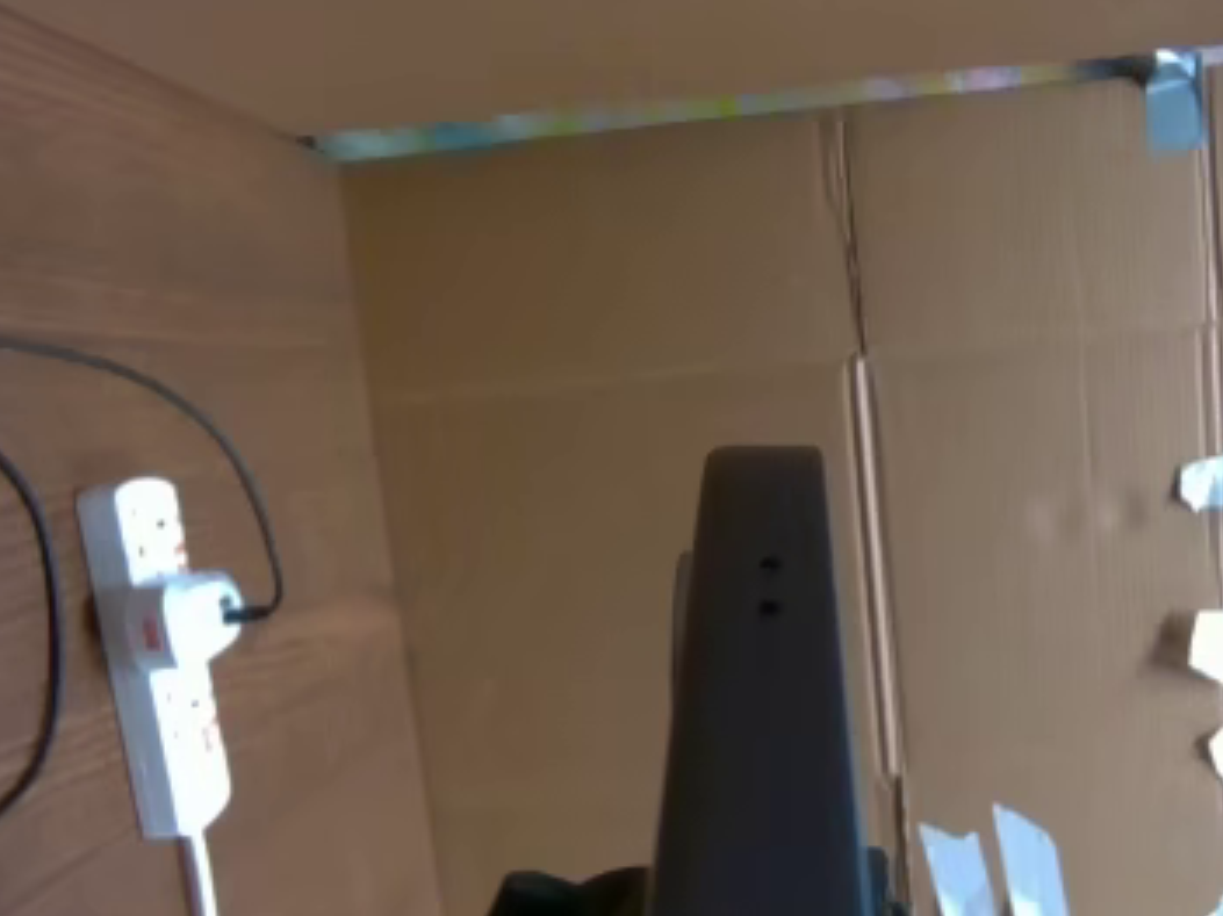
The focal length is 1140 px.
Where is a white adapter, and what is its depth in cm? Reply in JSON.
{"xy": [162, 607], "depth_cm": 61.1}
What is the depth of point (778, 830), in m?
0.08
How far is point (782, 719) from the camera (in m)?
0.09
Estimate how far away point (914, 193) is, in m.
0.96
